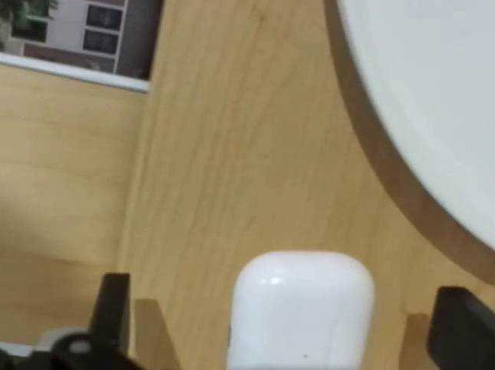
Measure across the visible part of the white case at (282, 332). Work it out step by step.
Physical span: about 4.2 cm
Edge pixels: (229, 327), (366, 341)
Apparent span = sqrt((366 - 229)^2 + (341 - 327)^2) = 138 px
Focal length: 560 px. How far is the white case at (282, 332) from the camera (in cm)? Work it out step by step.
Depth = focal length * physical span / apparent span = 560 * 4.2 / 138 = 17.0 cm
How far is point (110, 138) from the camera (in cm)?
20.1
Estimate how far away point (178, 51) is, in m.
0.157
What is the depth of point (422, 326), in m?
0.197
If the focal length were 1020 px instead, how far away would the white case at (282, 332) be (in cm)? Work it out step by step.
Depth = focal length * physical span / apparent span = 1020 * 4.2 / 138 = 31.0 cm
